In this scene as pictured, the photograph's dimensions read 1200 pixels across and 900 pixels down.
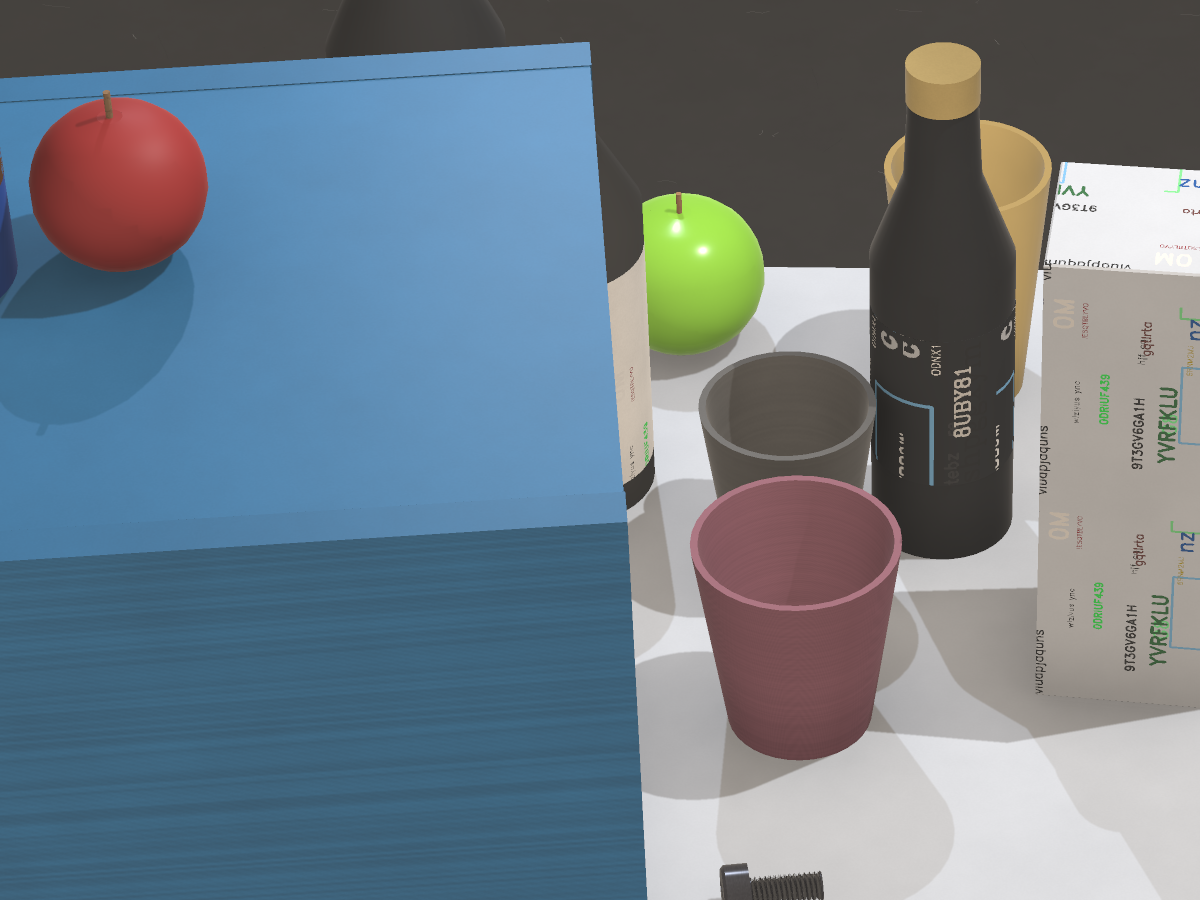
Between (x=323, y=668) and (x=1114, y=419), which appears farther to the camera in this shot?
(x=1114, y=419)

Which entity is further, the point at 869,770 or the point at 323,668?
the point at 869,770

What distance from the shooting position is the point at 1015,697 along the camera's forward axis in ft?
6.134

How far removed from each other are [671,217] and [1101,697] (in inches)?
12.26

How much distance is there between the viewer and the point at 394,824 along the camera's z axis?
5.103 feet

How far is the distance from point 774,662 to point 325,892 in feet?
0.953

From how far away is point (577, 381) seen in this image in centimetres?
153.8

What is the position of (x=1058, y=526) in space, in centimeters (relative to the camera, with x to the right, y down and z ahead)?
(18.1, 3.0, 181.3)

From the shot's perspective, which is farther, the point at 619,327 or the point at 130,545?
the point at 619,327

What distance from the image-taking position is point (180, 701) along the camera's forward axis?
1.517m

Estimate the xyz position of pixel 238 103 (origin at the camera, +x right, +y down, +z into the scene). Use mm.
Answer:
(-132, -127, 1678)

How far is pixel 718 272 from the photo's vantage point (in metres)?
2.017

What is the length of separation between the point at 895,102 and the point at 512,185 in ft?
5.842

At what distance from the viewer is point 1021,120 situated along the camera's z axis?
132.27 inches

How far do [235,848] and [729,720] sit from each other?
35.1cm

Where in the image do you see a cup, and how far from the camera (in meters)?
(804, 652), 1.798 meters

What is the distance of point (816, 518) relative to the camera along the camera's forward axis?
6.072 ft

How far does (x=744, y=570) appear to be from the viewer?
185.7 cm
